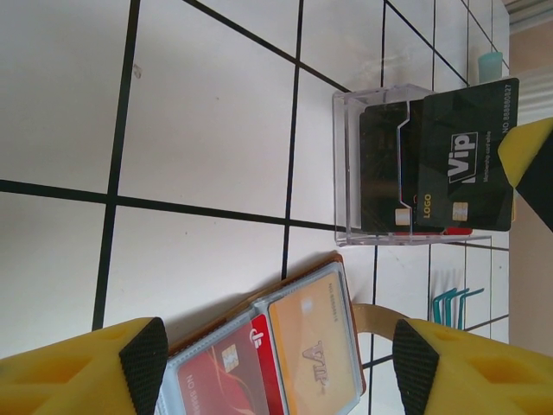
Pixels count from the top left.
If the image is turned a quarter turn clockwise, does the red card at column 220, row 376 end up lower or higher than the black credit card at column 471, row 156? Higher
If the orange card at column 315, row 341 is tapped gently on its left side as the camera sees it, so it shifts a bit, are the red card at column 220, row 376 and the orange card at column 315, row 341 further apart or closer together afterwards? Further apart
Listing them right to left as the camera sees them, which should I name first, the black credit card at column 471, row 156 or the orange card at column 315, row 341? The black credit card
